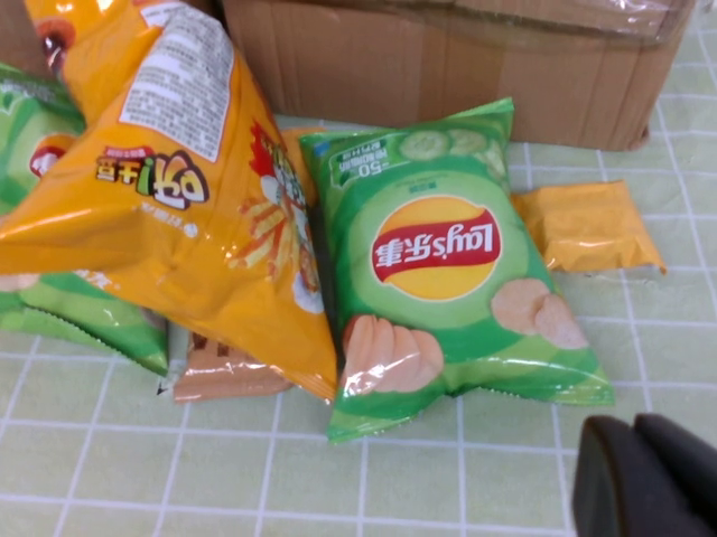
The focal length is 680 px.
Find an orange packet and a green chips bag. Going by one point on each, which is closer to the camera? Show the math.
Orange packet: at (586, 228), depth: about 39.1 cm
Green chips bag: at (449, 301), depth: about 33.5 cm
Depths: 33.5 < 39.1
Closer: green chips bag
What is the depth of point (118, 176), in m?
0.267
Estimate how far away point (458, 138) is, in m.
0.390
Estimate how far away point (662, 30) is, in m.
0.371
